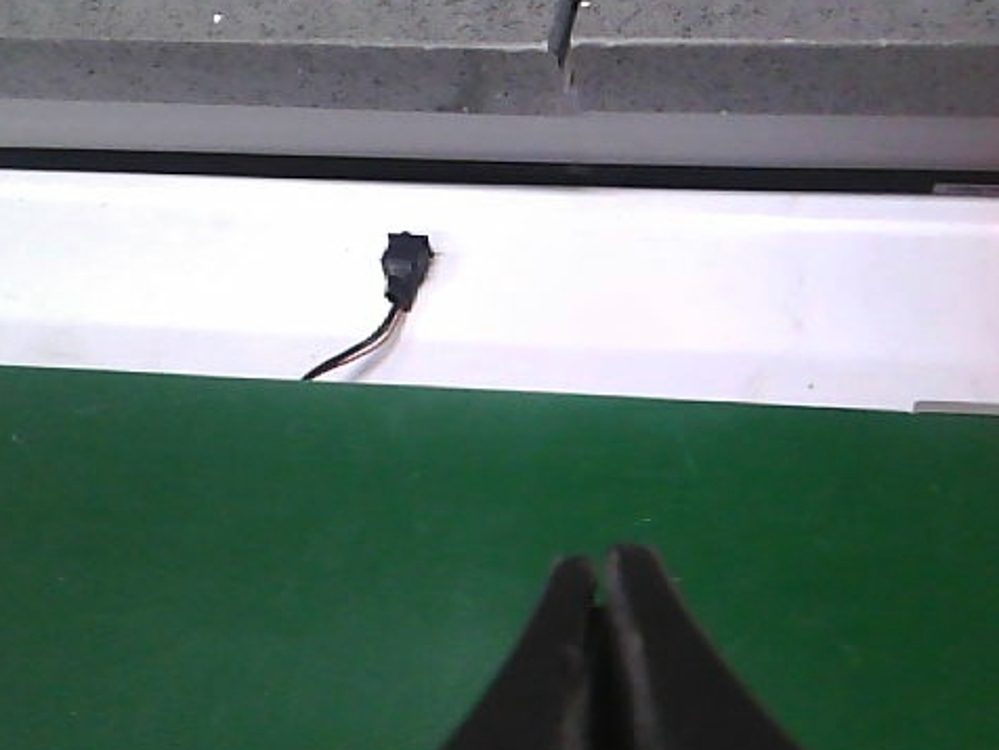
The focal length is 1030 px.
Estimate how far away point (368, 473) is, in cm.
36.6
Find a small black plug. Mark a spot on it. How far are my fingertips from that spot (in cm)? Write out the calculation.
Where the fingertips would meet: pixel (619, 635), depth: about 11.7 cm
Small black plug: pixel (406, 259), depth: about 50.6 cm
Forward = object depth - fingertip depth = 50.6 - 11.7 = 38.9 cm
Right of the fingertips: about -9.5 cm
Down from the fingertips: about -7.7 cm
Straight-line distance = sqrt(forward^2 + right^2 + down^2) = sqrt(38.9^2 + (-9.5)^2 + (-7.7)^2) = 40.8 cm
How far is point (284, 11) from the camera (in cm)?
49.6
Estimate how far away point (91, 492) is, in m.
0.37
